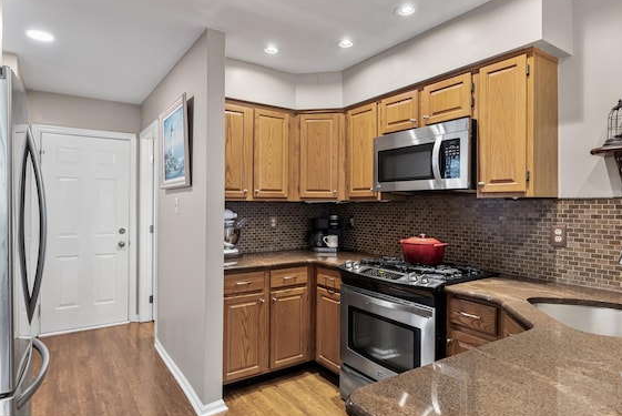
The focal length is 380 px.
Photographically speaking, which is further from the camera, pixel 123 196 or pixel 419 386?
pixel 123 196

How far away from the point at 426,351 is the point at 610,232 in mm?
1139

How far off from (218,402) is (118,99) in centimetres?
322

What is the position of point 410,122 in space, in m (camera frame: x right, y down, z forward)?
(0.70, -0.60, 2.67)

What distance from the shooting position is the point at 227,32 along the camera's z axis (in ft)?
8.26

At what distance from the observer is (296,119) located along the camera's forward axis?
130 inches

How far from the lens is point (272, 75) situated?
318cm

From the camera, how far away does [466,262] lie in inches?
105

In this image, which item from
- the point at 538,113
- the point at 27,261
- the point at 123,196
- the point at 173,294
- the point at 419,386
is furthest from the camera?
the point at 123,196

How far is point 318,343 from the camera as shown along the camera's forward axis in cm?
296

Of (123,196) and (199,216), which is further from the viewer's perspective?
(123,196)

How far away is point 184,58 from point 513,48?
7.21ft

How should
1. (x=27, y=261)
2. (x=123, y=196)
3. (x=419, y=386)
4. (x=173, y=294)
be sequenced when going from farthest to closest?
1. (x=123, y=196)
2. (x=173, y=294)
3. (x=27, y=261)
4. (x=419, y=386)

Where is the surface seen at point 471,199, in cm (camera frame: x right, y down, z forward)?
(110, -6, 262)

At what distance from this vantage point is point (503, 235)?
244 cm

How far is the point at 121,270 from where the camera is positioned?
4198 millimetres

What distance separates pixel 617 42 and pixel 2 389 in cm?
297

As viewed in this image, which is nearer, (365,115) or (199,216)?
(199,216)

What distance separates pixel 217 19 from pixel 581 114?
2177mm

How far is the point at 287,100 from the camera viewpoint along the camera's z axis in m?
3.27

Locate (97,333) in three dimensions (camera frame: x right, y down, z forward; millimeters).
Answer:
(-2197, 1285, 3905)

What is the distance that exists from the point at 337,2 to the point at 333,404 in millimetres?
2519

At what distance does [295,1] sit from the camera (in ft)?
7.09
